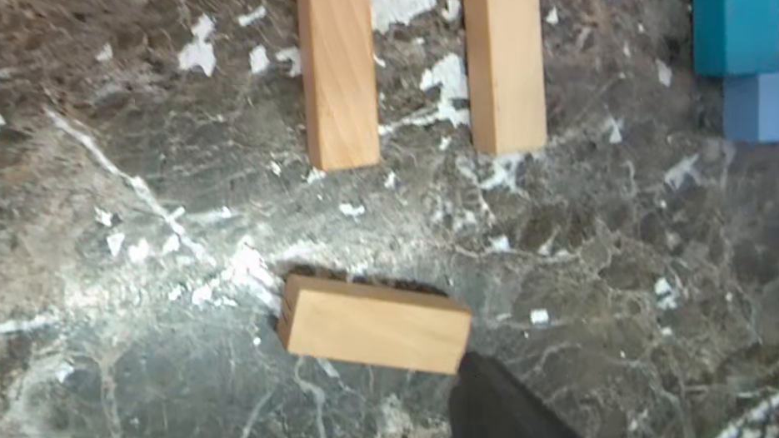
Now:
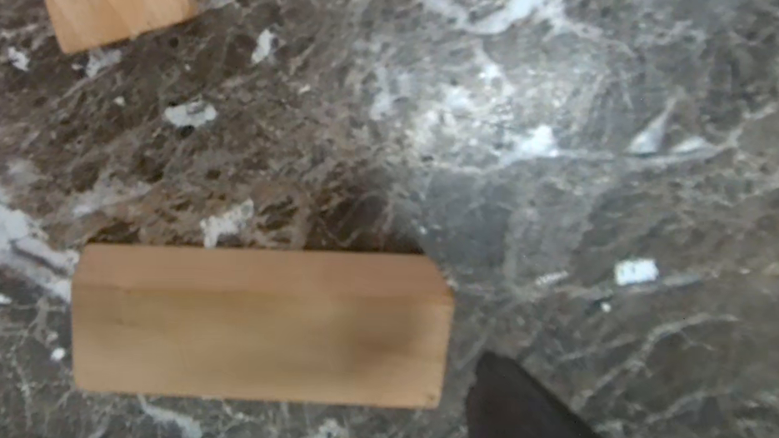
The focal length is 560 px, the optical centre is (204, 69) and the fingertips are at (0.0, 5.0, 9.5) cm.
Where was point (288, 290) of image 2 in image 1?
[402, 304]
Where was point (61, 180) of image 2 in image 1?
[281, 236]
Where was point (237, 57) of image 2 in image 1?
[378, 183]
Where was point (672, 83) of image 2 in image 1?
[555, 222]
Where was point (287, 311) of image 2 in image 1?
[401, 315]
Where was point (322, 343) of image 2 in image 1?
[413, 334]
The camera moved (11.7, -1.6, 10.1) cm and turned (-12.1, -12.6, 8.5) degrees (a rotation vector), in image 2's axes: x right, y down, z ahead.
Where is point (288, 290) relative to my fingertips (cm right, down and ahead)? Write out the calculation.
In image 1: (402, 304)
Lens distortion: small
With the camera's turn undone = (402, 304) rotated by (12.1, 12.6, -8.5) degrees = (564, 151)
Parallax in x = 564 - 288 = 276 px
Pixels from centre = 564 - 204 = 360 px
Depth = (focal length × move right - pixels from centre × move ahead) / parallax = (560 × 11.7 - 360 × 10.1) / 276 = (6552 - 3636) / 276 = 2916 / 276 = 10.6 cm
Right of the camera ≈ 1.6 cm
Down from the camera ≈ 3.9 cm
Offset = (right, down, depth) - fingertips = (1.6, 3.9, 10.6) - (0.0, 5.0, 9.5) = (1.6, -1.1, 1.1) cm
Would the fingertips close on that exact spot? maybe
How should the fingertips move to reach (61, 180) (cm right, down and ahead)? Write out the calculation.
In image 1: (281, 236)
Lens distortion: small
With the camera's turn undone = (281, 236) rotated by (12.1, 12.6, -8.5) degrees = (423, 97)
Parallax in x = 423 - 61 = 362 px
Pixels from centre = 423 - 204 = 219 px
Depth = (focal length × move right - pixels from centre × move ahead) / parallax = (560 × 11.7 - 219 × 10.1) / 362 = (6552 - 2211.9) / 362 = 4340.1 / 362 = 12.0 cm
Right of the camera ≈ -3.1 cm
Down from the camera ≈ 2.2 cm
Offset = (right, down, depth) - fingertips = (-3.1, 2.2, 12.0) - (0.0, 5.0, 9.5) = (-3.1, -2.8, 2.5) cm
Would the fingertips close on that exact spot? no
